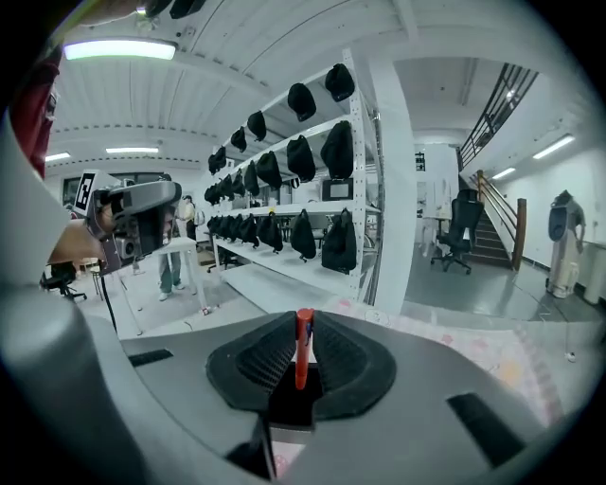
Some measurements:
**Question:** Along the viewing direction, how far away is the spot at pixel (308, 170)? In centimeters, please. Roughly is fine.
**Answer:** Roughly 70 cm.

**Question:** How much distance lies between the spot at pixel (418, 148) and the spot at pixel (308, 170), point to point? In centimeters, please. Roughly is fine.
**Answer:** Close to 581 cm.

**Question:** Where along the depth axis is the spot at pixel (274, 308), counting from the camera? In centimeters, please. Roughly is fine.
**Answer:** The camera is 126 cm from the spot at pixel (274, 308).

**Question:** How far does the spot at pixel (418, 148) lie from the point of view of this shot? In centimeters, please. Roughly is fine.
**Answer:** 372 cm or so.

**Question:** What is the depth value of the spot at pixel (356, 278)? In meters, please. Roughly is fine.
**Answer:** 0.65 m from the camera.

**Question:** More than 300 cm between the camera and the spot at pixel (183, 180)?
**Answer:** yes

